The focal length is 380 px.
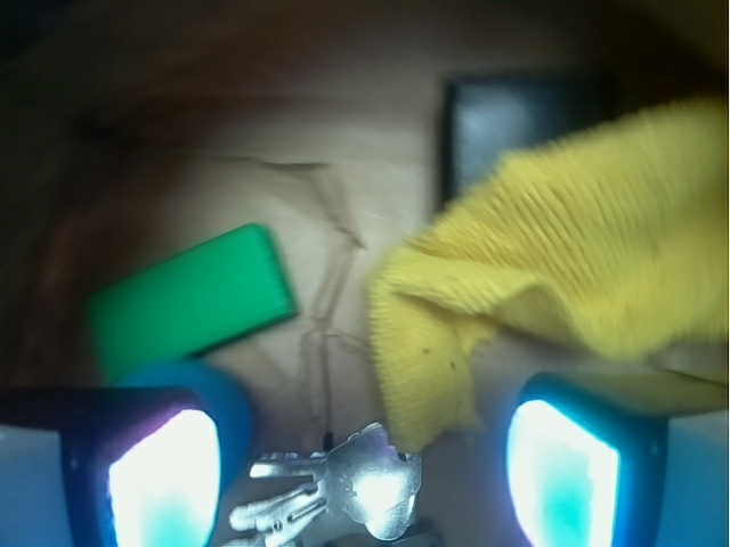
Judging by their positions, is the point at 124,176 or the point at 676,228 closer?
the point at 676,228

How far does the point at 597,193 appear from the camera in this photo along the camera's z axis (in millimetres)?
84

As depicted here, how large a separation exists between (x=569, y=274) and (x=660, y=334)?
33mm

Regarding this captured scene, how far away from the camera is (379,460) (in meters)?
0.114

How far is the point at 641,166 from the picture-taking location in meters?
0.084

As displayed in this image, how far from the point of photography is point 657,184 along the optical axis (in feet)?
0.274

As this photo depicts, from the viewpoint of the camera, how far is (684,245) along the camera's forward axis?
8.8 centimetres

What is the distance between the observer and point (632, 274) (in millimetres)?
89

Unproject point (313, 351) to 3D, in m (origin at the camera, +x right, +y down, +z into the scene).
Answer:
(-0.011, 0.023, 0.120)

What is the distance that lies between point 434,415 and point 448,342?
0.070 feet

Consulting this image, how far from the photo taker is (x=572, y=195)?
0.278 feet

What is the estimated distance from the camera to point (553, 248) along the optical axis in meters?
0.088

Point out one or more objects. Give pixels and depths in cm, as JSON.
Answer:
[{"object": "yellow cloth", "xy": [548, 262], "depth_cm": 8.9}]

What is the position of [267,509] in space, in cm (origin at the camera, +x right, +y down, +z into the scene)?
(-2.5, 7.3, 11.5)

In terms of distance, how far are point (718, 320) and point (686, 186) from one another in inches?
1.58

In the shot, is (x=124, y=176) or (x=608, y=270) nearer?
(x=608, y=270)

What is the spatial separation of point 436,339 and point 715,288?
0.246 feet
